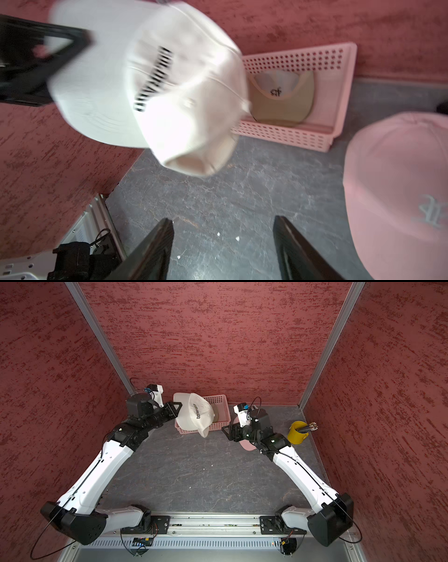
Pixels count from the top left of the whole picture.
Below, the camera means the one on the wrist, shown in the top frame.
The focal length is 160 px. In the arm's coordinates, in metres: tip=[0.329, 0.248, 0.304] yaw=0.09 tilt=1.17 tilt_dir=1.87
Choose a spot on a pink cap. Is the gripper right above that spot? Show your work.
Pink cap: pixel (397, 184)
Where the gripper would land: (286, 255)
Error right in the image ~ 0.178 m
Error up in the image ~ 0.070 m
Image right, in the arm's axes = (cos(yaw), sin(yaw)) = (cos(0.09), sin(0.09)) = (0.996, 0.090)
Image up, in the arm's axes = (-sin(yaw), cos(yaw)) = (-0.090, 0.996)
Move = error right * image right + error up * image up = 0.178 * (0.996, 0.090) + 0.070 * (-0.090, 0.996) = (0.171, 0.086) m
Target = tip + move = (0.329, 0.248) + (0.171, 0.086) = (0.500, 0.334) m
Distance to move = sqrt(0.171**2 + 0.086**2) = 0.191 m
Lined up (within 0.02 m)? 0.191 >= 0.02, so no
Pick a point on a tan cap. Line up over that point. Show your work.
Tan cap: pixel (283, 102)
Where the gripper would land: (286, 255)
Error right in the image ~ 0.075 m
Error up in the image ~ 0.325 m
Image right, in the arm's axes = (cos(yaw), sin(yaw)) = (cos(0.09), sin(0.09)) = (0.996, 0.090)
Image up, in the arm's axes = (-sin(yaw), cos(yaw)) = (-0.090, 0.996)
Move = error right * image right + error up * image up = 0.075 * (0.996, 0.090) + 0.325 * (-0.090, 0.996) = (0.045, 0.330) m
Target = tip + move = (0.329, 0.248) + (0.045, 0.330) = (0.374, 0.578) m
Distance to move = sqrt(0.045**2 + 0.330**2) = 0.333 m
Lined up to begin with (within 0.02 m)? 0.333 >= 0.02, so no
